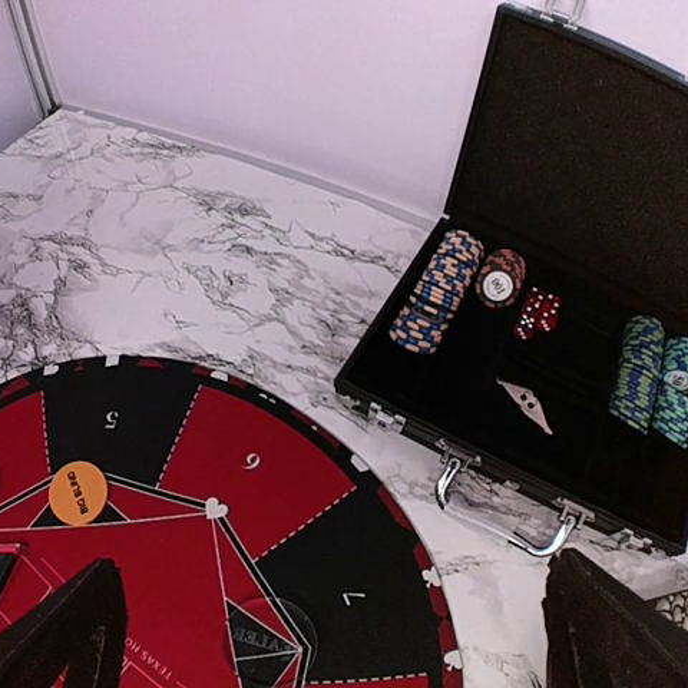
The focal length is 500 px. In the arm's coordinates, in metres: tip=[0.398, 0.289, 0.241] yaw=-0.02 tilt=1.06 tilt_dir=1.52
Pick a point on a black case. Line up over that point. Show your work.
Black case: pixel (645, 197)
Going straight down, the gripper lands at: (316, 625)
Gap right in the image ~ 0.259 m
Gap up in the image ~ 0.270 m
Image right, in the arm's axes = (cos(yaw), sin(yaw)) = (cos(-0.02), sin(-0.02)) = (1.000, -0.020)
Image up, in the arm's axes = (-sin(yaw), cos(yaw)) = (0.020, 1.000)
Move = gap right * image right + gap up * image up = 0.259 * (1.000, -0.020) + 0.270 * (0.020, 1.000) = (0.264, 0.265) m
New position = tip + move = (0.398, 0.289) + (0.264, 0.265) = (0.662, 0.554) m
Length of the move = sqrt(0.264**2 + 0.265**2) = 0.374 m
Lined up before the move (within 0.02 m)? 0.374 >= 0.02, so no
